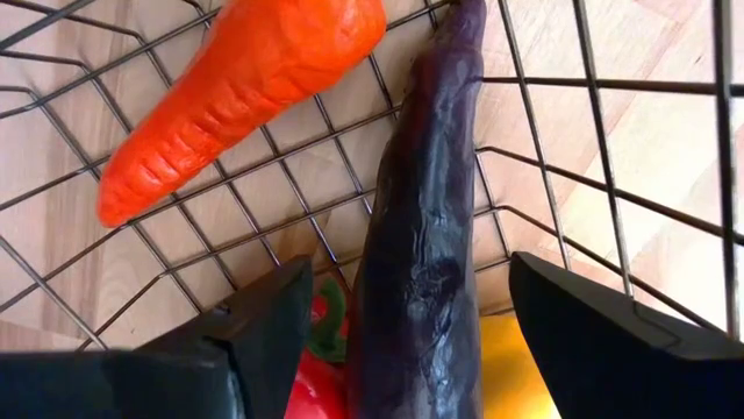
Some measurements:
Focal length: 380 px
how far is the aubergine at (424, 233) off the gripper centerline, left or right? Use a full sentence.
To be in line with the aubergine at (424, 233), the fingertips should slide 0.2 inches right.

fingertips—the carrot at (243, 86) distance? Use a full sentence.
The Euclidean distance from the gripper fingertips to the carrot at (243, 86) is 2.9 inches.

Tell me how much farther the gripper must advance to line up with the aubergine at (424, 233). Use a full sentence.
The approach depth from the fingertips to the aubergine at (424, 233) is about 0.3 inches.

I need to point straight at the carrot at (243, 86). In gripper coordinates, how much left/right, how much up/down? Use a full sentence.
The sideways and vertical offset from the gripper's axis to the carrot at (243, 86) is 1.9 inches left and 2.0 inches up.

